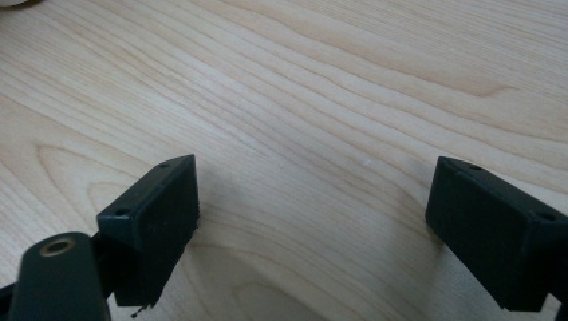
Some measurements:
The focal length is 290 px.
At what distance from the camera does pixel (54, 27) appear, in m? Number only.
0.15
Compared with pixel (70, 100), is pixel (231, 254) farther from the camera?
No.
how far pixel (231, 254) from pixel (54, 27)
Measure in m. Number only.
0.15
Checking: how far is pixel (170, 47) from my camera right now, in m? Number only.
0.14
